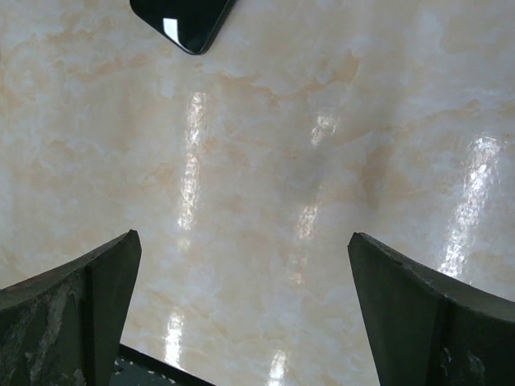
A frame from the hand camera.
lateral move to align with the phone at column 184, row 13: left: 4 cm
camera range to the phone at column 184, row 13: 25 cm
